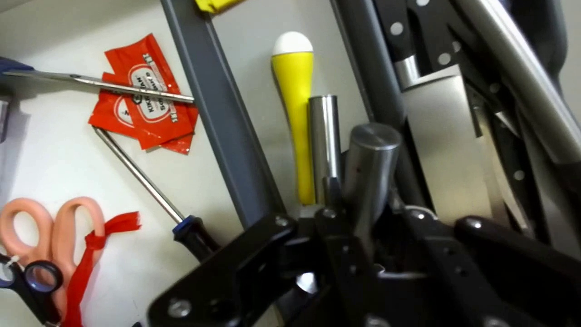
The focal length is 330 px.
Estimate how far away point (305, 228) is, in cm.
12.6
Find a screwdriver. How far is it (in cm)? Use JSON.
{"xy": [141, 177], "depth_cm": 26.4}
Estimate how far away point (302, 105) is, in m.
0.22
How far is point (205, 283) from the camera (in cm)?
9.0
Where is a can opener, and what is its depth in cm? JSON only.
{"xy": [374, 154], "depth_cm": 11.9}
